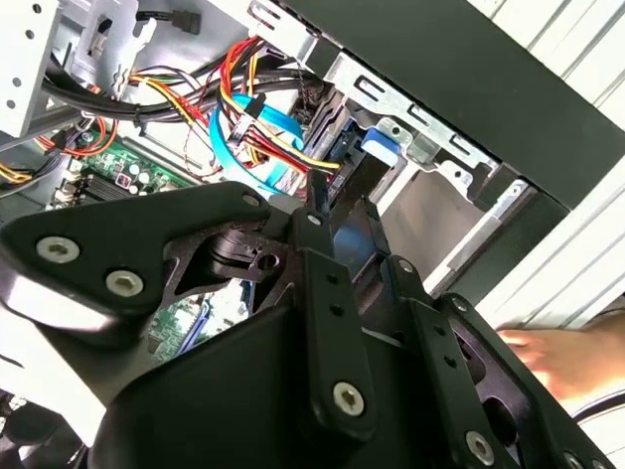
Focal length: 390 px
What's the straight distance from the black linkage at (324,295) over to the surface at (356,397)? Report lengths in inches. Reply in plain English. Around 1.0 inches.
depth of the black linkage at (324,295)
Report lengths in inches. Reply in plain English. It's 3.4 inches away.
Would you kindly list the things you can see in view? I can see a black gripper, an open computer case, a green circuit board, coloured wires, a blue cable, metal brackets and part of a person's hand or arm.
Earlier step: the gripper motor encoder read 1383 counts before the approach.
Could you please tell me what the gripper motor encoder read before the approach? 1383 counts
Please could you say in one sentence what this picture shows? The picture shows a black gripper working inside an opened desktop computer with its wiring and circuit board exposed.
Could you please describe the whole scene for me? A black robotic gripper reaches into an open computer case, where a green circuit board, colourful wires and a bright blue ribbon-like cable can be seen. The case has a black outer panel and bare metal framing. Part of a person's hand or arm shows at the right edge, in front of a pale ribbed surface.
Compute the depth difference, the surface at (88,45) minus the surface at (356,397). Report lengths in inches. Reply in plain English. 7.0 inches more distance.
